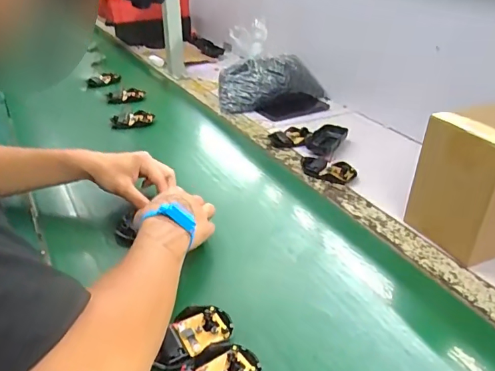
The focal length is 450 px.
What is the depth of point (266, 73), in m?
0.969
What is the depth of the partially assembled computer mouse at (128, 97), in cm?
110.9
